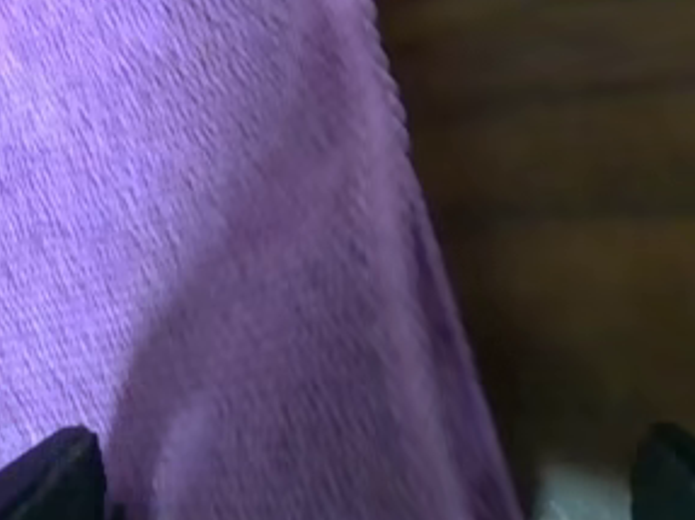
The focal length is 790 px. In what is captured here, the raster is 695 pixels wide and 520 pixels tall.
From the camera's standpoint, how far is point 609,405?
0.328 feet

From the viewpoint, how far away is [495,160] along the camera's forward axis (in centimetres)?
9.9

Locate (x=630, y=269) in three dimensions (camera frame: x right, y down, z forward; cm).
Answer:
(3.5, 0.1, 9.7)

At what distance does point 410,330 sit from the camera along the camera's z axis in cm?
9.8

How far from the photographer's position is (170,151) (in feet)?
0.347

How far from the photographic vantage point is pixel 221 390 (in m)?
0.104

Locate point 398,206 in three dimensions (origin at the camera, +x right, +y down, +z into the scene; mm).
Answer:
(6, -7, 97)

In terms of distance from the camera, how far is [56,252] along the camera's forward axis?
11.2 centimetres

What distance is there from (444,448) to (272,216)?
0.036 meters

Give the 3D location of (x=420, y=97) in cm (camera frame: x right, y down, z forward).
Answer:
(0.9, -2.1, 10.1)

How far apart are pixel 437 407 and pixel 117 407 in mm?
44

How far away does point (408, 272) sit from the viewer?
0.098 m

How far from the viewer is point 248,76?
10.2cm

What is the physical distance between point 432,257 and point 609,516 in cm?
4.0

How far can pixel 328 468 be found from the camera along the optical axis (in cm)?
10.2

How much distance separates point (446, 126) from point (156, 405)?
0.054 m

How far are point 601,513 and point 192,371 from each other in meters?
0.056

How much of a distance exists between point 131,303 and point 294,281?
25 millimetres
